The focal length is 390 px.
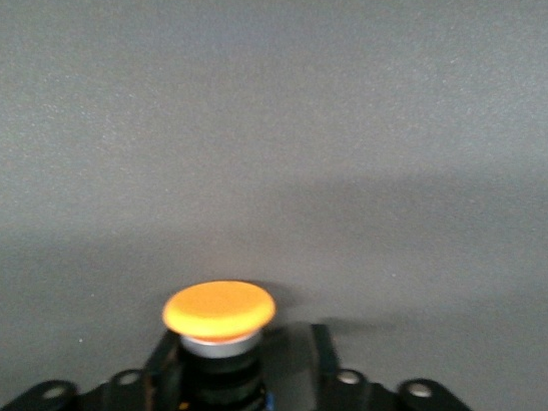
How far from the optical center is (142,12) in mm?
146

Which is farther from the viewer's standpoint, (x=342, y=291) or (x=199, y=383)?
(x=342, y=291)

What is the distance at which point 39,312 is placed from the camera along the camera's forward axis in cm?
15.6

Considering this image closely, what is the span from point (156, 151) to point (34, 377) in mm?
109

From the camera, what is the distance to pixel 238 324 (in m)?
0.13

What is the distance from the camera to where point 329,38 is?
150 millimetres

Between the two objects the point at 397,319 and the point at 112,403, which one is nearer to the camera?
the point at 112,403

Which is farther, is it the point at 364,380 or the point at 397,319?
the point at 397,319

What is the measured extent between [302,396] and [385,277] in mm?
63

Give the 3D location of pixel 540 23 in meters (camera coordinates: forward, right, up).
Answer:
(0.153, 0.103, 0.071)

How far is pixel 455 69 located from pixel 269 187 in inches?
3.39

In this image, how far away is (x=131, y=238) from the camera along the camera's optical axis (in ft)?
0.51

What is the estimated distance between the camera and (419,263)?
161 millimetres

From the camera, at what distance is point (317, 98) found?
5.99 inches

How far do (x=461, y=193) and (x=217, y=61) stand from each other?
11.0 cm

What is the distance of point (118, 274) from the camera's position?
0.16 m

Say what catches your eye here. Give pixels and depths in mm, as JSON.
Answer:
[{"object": "yellow-capped button", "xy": [220, 312], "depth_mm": 132}]

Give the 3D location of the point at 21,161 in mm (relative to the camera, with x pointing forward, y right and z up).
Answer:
(149, -99, 17)
